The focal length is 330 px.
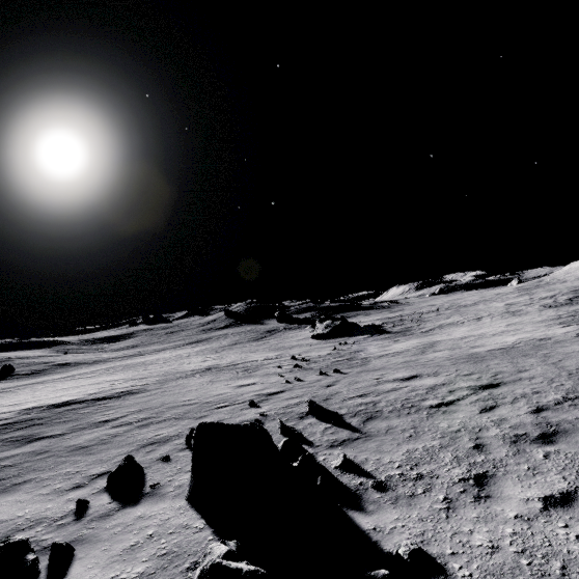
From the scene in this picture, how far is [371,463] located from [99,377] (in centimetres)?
2904

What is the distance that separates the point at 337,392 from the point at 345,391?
28 centimetres

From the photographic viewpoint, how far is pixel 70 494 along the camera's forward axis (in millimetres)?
7151

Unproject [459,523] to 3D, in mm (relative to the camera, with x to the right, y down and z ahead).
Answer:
(2329, 3225, 4378)

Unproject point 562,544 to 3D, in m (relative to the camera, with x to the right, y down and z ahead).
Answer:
(3.25, 3.04, 3.74)

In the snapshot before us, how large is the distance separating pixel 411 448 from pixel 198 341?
57385 mm

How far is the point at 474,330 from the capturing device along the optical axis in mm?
24278

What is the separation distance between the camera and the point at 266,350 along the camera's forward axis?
33.9 metres

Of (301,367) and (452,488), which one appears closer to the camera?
(452,488)

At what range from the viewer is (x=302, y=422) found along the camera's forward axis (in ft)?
31.7

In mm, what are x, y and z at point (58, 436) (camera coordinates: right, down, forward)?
(-8376, 5385, 12128)

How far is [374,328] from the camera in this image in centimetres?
3905

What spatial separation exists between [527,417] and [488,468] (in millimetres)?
2834

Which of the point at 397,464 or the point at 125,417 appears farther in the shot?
the point at 125,417

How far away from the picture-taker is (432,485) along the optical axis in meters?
5.42

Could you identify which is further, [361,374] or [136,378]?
[136,378]

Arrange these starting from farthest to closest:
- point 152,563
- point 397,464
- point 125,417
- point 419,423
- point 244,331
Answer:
point 244,331, point 125,417, point 419,423, point 397,464, point 152,563

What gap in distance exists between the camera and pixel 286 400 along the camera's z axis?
12529 mm

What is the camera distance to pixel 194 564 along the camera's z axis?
4.36 metres

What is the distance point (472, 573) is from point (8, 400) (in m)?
29.0

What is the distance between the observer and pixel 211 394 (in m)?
15.5

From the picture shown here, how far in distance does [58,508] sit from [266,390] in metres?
8.84

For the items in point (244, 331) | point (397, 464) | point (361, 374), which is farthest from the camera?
point (244, 331)
